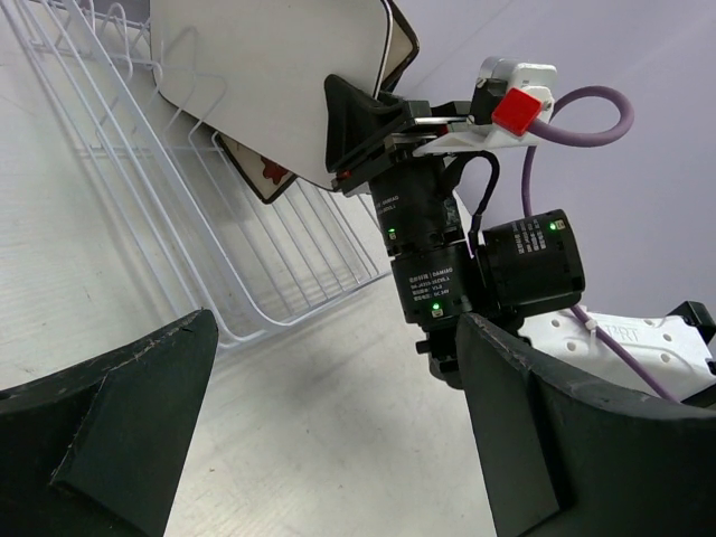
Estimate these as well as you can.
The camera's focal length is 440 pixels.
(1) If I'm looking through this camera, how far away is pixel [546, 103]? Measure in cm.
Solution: 23.7cm
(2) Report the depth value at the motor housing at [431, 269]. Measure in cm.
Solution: 29.7cm
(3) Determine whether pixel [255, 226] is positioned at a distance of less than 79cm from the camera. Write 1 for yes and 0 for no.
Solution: 1
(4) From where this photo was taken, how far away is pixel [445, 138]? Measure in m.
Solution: 0.261m
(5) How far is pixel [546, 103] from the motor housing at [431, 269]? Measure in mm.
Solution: 120mm
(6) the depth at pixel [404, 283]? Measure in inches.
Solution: 12.0in
